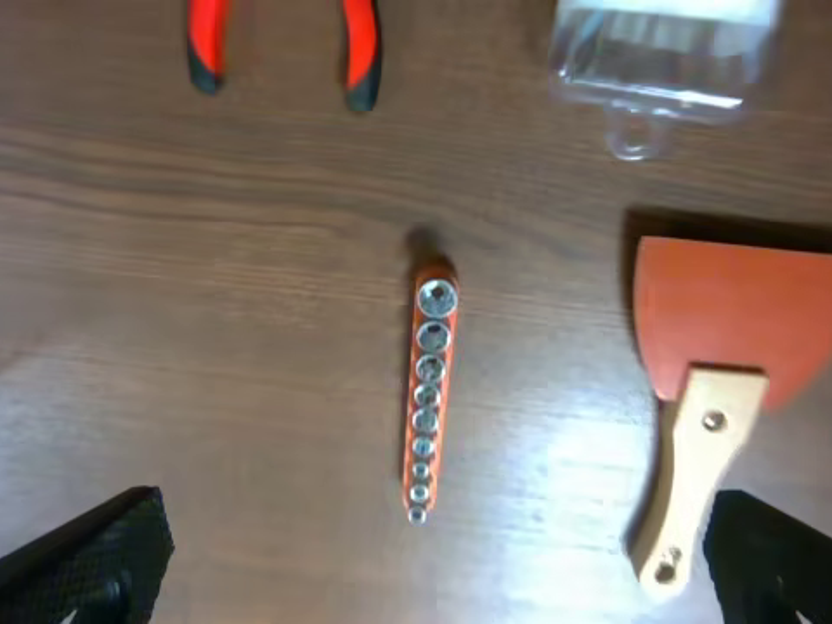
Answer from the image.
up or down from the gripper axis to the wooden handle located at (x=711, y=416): Down.
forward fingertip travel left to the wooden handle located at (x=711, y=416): 135 mm.
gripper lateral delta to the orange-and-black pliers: 82 mm left.
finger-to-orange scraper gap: 190 mm.
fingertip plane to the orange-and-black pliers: 151 mm.
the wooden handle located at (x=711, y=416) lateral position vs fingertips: 123 mm right.
